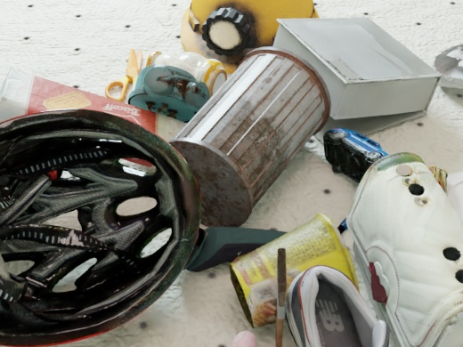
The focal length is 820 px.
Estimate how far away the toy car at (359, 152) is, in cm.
96.5
